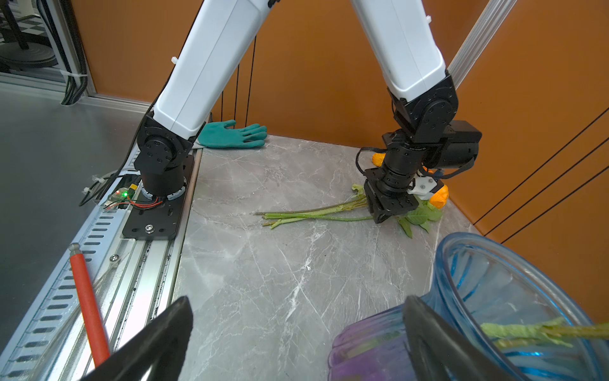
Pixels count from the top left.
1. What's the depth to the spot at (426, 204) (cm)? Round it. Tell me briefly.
Relative to the camera, the spot at (426, 204) sits at a depth of 55 centimeters.
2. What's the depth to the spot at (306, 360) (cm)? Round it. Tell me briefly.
Relative to the camera, the spot at (306, 360) sits at a depth of 27 centimeters.
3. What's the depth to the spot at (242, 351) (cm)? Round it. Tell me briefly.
Relative to the camera, the spot at (242, 351) sits at a depth of 26 centimeters.
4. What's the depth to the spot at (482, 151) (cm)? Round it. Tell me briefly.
Relative to the camera, the spot at (482, 151) sits at a depth of 62 centimeters.
